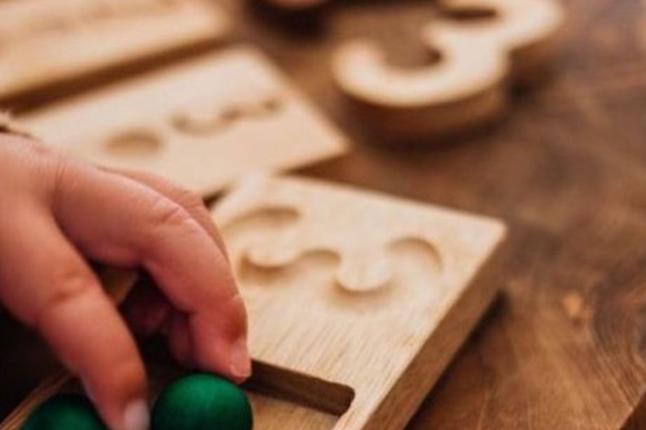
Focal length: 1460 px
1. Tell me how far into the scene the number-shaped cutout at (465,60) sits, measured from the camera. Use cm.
43.2 centimetres
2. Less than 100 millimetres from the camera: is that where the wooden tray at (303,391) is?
no
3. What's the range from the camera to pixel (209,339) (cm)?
31.7 centimetres
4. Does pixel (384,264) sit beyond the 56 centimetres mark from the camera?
no
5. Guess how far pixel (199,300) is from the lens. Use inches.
12.3 inches
